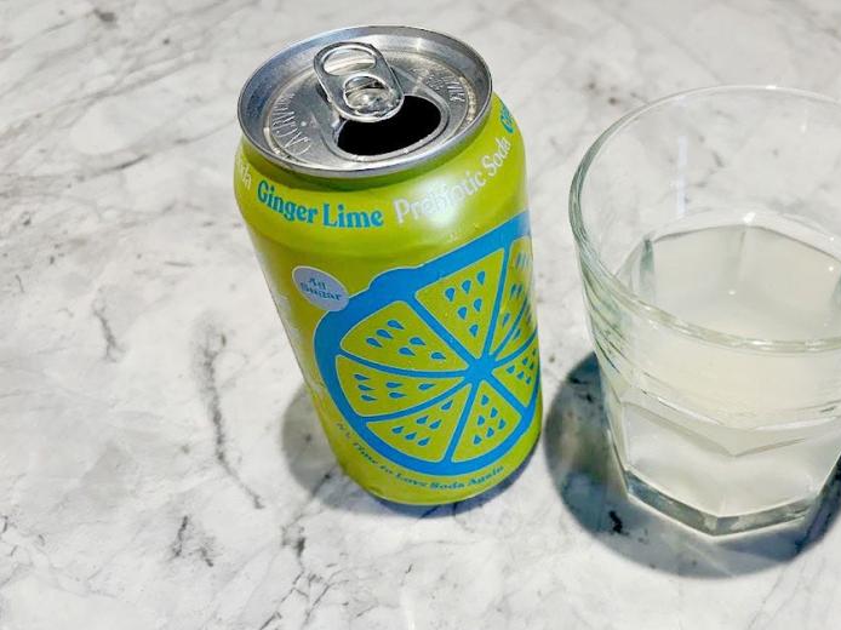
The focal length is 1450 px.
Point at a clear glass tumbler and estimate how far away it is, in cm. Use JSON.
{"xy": [755, 290], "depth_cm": 40.6}
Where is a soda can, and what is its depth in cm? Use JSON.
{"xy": [398, 256], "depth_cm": 32.2}
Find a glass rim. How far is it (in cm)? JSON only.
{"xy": [762, 342], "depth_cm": 32.7}
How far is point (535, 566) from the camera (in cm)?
38.5
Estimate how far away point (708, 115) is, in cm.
41.7
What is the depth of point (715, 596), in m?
0.378
